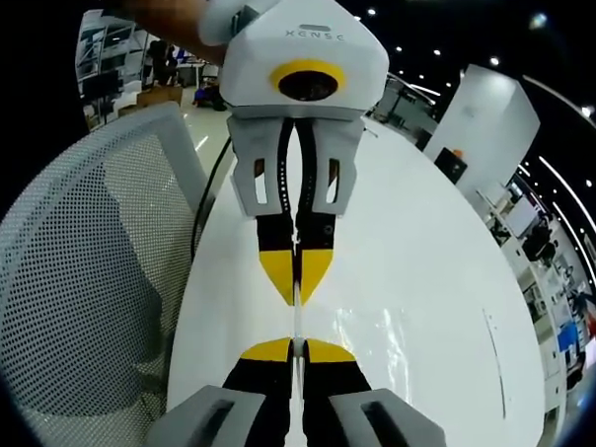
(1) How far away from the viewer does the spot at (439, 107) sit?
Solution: 2.4 m
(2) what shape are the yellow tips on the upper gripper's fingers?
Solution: They taper to a point, roughly triangular.
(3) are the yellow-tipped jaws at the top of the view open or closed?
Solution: They're closed, or very nearly so, with the tips together.
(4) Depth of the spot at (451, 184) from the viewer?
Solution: 1.1 m
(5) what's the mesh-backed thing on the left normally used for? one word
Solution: Sitting
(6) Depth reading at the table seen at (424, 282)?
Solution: 0.3 m
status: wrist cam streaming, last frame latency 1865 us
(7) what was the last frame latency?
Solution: 1865 us
